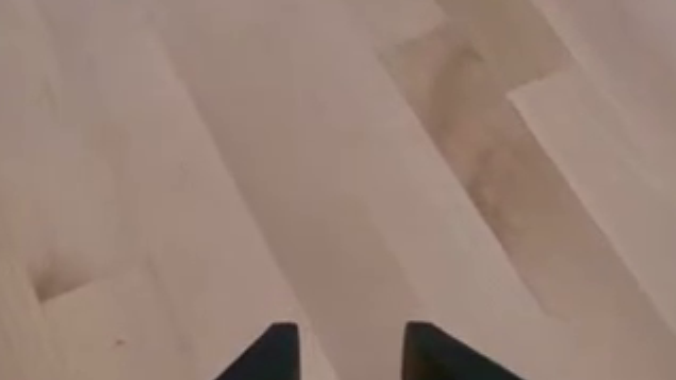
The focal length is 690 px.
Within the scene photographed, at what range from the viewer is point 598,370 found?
291mm

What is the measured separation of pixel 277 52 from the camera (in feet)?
1.123

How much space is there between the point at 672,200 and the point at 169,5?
10.31 inches

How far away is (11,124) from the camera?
0.990ft

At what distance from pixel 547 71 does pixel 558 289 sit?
119 millimetres

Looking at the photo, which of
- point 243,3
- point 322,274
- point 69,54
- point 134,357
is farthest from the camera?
point 243,3

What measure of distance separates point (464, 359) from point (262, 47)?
0.274 m

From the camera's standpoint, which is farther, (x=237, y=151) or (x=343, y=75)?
(x=343, y=75)

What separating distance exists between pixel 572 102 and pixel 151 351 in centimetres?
23.6

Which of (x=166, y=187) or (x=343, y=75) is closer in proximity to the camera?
(x=166, y=187)

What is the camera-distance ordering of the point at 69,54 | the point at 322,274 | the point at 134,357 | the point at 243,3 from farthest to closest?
the point at 243,3 → the point at 69,54 → the point at 322,274 → the point at 134,357

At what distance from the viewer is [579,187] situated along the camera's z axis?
33.2 centimetres

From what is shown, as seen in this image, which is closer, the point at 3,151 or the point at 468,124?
the point at 3,151

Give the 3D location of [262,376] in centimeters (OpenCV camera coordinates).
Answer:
(-0.9, 2.2, 8.0)

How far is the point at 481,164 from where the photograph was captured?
0.330m

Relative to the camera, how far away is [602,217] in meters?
0.326

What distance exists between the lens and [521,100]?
0.351 metres

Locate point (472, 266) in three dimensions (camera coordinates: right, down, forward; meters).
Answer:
(0.058, 0.034, 0.305)

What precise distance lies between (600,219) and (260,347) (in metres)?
0.270

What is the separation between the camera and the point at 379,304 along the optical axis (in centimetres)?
29.0

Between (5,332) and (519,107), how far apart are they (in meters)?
0.255

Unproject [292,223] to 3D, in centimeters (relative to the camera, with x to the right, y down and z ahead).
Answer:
(-2.0, 1.5, 30.1)

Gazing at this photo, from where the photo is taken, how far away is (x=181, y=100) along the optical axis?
32.1 centimetres
